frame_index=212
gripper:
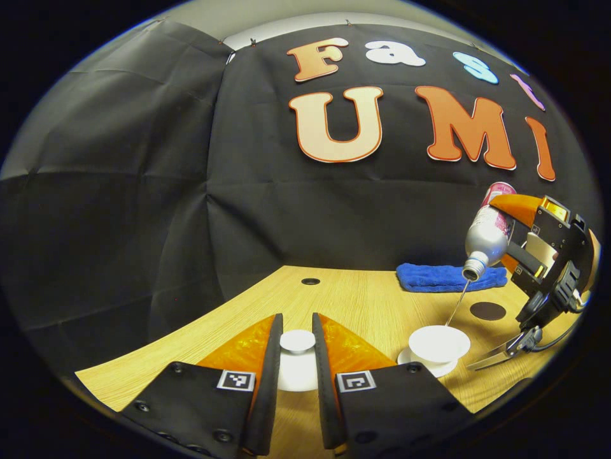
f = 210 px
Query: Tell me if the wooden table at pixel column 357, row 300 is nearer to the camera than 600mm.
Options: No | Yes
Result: Yes
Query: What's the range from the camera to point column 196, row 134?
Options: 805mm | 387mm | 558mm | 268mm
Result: 558mm
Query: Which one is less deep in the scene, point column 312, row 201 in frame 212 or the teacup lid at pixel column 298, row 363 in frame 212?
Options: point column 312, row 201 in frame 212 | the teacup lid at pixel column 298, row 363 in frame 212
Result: the teacup lid at pixel column 298, row 363 in frame 212
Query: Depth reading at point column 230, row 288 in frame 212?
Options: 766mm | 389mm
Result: 766mm
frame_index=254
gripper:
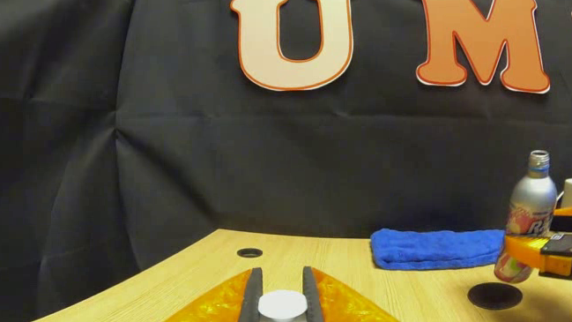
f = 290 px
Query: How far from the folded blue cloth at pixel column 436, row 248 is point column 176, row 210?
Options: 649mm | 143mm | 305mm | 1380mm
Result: 649mm
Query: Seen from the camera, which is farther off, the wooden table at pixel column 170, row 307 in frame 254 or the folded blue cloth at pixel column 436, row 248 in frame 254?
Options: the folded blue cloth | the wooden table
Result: the folded blue cloth
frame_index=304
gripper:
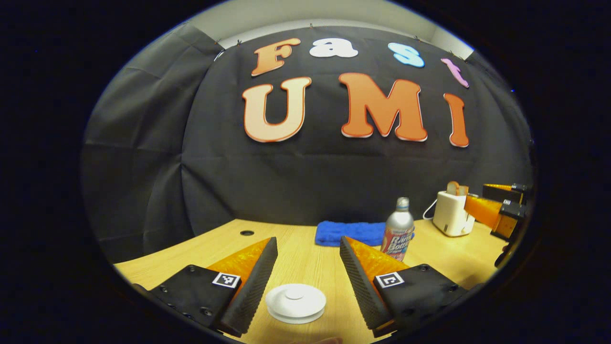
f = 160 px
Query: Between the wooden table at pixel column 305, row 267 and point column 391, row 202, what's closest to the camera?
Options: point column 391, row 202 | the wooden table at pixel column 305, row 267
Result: the wooden table at pixel column 305, row 267
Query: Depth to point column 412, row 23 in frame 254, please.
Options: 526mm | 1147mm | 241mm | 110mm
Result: 526mm
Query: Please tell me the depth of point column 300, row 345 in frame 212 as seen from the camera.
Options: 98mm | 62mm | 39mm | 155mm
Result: 98mm
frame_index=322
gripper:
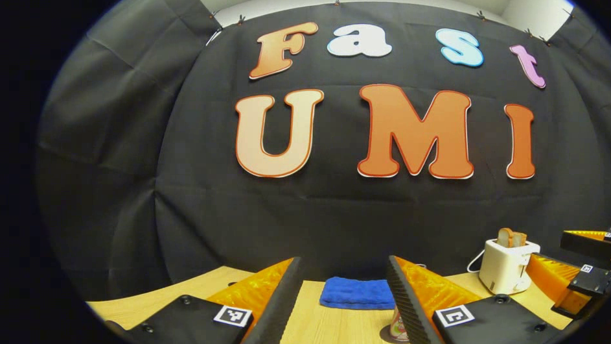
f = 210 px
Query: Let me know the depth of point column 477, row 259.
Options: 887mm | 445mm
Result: 445mm
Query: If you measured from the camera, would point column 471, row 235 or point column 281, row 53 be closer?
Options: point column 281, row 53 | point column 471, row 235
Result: point column 471, row 235
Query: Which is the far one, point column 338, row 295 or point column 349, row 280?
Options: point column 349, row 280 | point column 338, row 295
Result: point column 349, row 280
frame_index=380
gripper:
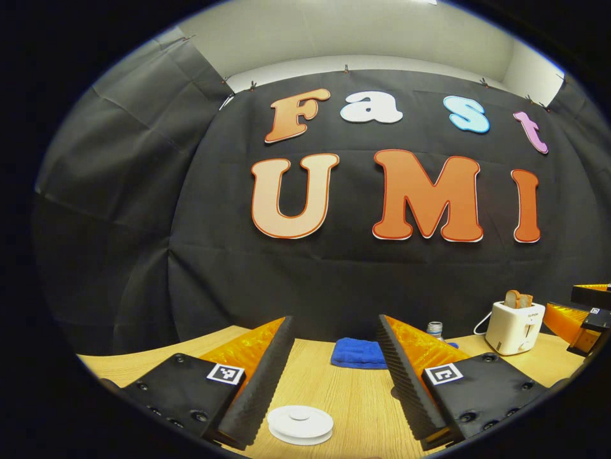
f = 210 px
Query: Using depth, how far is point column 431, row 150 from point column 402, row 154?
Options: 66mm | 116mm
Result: 116mm
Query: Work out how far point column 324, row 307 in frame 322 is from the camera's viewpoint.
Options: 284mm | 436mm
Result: 436mm
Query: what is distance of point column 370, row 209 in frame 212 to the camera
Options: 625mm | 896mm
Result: 625mm
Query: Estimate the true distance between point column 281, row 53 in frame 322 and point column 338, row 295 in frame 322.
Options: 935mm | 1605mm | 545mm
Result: 935mm
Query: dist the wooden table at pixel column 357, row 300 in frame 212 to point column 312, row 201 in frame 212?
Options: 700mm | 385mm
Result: 385mm
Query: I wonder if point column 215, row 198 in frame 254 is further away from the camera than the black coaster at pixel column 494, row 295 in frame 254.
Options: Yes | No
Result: Yes
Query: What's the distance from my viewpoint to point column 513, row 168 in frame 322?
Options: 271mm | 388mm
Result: 388mm
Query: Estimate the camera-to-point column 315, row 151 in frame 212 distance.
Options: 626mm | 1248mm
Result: 626mm
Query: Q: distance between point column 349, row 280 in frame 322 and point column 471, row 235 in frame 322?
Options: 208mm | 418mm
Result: 418mm
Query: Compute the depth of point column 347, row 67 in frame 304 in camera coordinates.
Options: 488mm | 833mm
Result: 488mm
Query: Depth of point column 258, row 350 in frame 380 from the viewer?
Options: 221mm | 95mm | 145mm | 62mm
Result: 95mm
